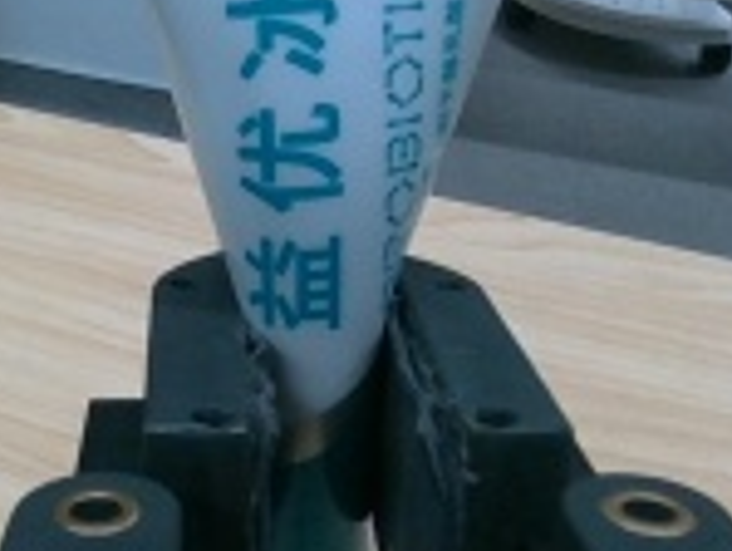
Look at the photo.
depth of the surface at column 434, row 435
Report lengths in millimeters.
The distance from the camera to the surface at column 434, row 435 is 83mm.

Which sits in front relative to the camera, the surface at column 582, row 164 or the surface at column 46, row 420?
Of the surface at column 46, row 420 and the surface at column 582, row 164, the one nearer the lens is the surface at column 46, row 420.

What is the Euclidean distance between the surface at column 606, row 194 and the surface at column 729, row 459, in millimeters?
The straight-line distance between the surface at column 606, row 194 and the surface at column 729, row 459 is 1260mm.

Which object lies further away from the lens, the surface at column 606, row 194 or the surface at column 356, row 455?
Comparing the surface at column 606, row 194 with the surface at column 356, row 455, the object at greater depth is the surface at column 606, row 194.

